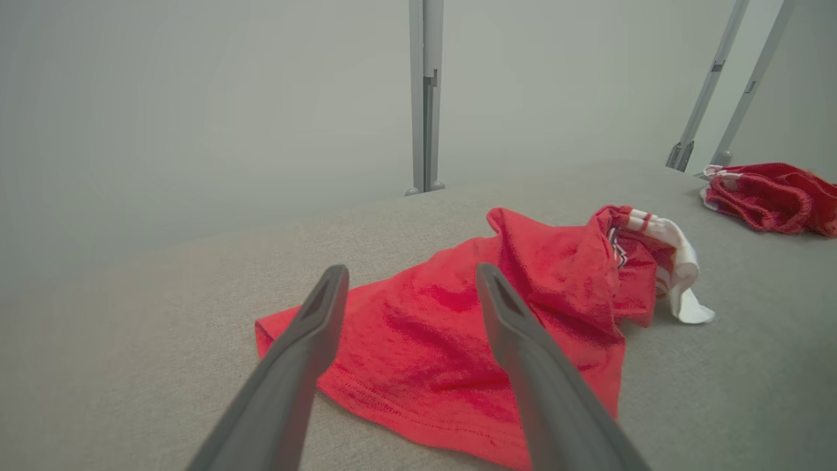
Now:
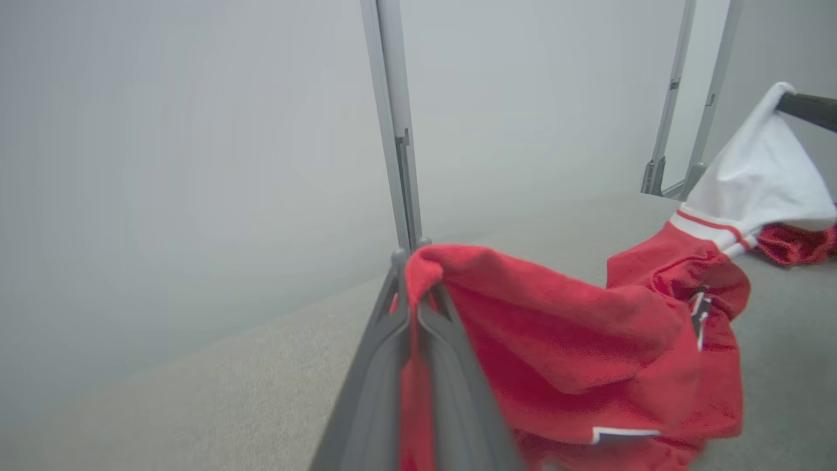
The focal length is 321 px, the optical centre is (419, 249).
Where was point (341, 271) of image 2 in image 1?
[357, 200]
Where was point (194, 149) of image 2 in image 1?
[239, 59]
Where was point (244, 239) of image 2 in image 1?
[275, 152]
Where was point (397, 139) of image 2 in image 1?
[426, 78]
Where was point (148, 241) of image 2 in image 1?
[191, 140]
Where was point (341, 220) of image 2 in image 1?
[363, 150]
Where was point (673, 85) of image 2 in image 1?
[716, 67]
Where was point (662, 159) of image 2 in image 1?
[690, 144]
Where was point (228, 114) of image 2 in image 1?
[273, 30]
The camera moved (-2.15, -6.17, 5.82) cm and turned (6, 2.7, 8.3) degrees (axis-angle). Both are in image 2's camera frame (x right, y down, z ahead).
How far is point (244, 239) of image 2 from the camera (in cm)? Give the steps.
In image 1: (275, 152)
Lens distortion: small
With the camera's turn undone = (275, 152) rotated by (-6, -2.7, -8.3) degrees = (250, 208)
Disparity in y = 208 - 239 = -31 px
Pixels from centre = 208 - 249 = -41 px
Depth = (focal length * move down - pixels from centre * move ahead) / disparity = (321 * (-6.17) - (-41) * 5.82) / (-31) = (-1980.57 - (-238.62)) / (-31) = -1741.95 / (-31) = 56.2 cm
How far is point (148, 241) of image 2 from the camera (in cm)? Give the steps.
In image 1: (191, 140)
Lens distortion: too large to triangulate
Depth ~ 49.8 cm
